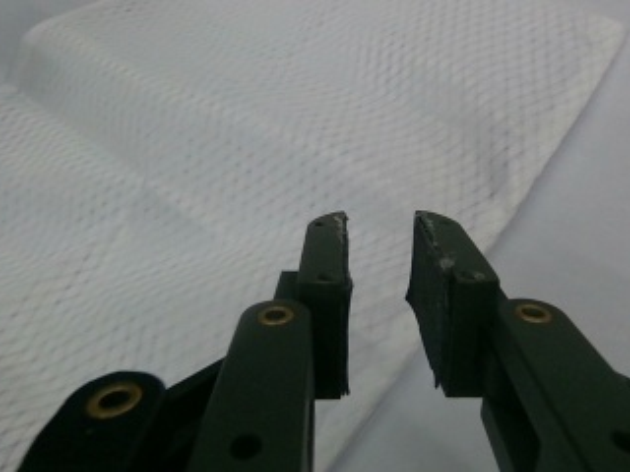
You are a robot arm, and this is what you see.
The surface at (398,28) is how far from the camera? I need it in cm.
22.9 cm from the camera.

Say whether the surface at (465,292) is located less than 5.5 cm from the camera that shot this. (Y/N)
N

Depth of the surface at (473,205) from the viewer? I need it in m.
It's roughly 0.170 m from the lens.

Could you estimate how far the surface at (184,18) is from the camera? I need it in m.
Approximately 0.279 m.

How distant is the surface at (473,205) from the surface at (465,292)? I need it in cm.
I get 10.6 cm.

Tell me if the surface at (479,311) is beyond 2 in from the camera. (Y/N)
Y

